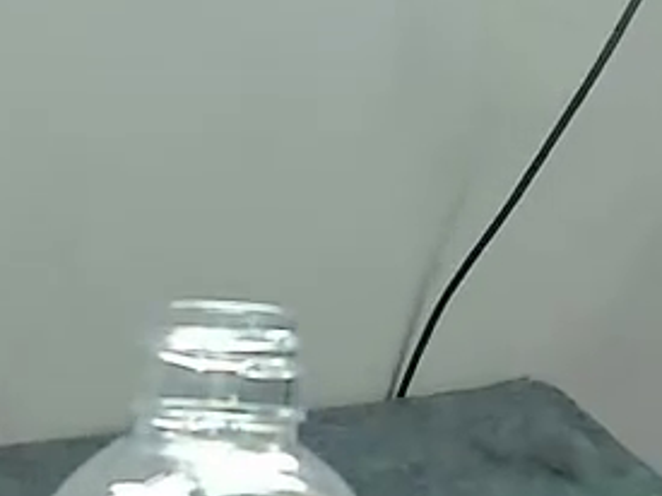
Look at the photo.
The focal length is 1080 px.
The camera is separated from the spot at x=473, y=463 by 44.5 centimeters.
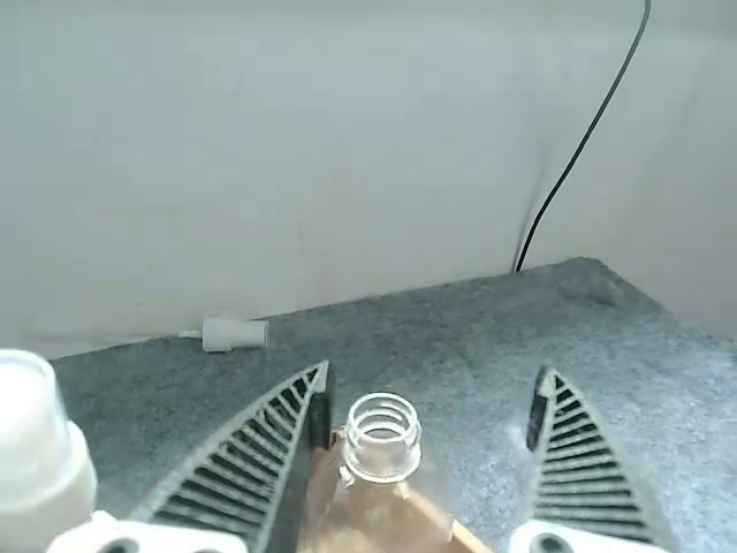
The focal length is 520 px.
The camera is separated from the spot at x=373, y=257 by 40.3 centimeters.
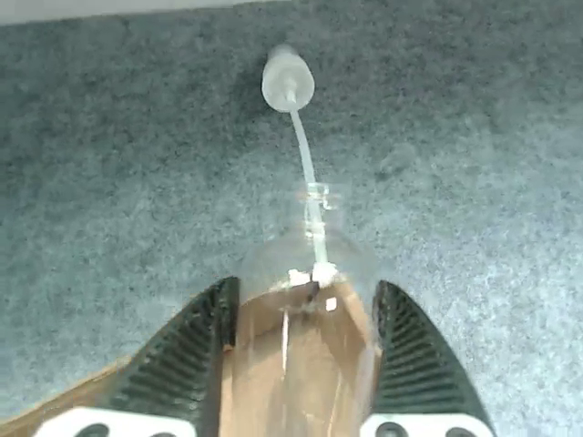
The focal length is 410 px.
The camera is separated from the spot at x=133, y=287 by 17.0 centimeters.
